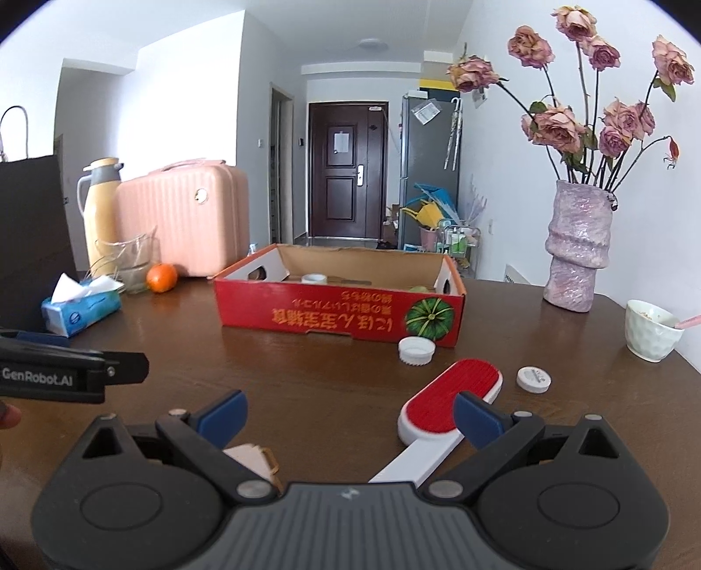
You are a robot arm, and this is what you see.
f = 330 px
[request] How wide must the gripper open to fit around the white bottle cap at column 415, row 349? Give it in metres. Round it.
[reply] 0.04 metres
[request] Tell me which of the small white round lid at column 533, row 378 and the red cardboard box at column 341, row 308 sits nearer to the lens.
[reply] The small white round lid
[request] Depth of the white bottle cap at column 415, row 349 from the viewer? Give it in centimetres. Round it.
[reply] 36 centimetres
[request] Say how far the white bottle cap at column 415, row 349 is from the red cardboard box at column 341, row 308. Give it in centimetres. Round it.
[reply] 10 centimetres
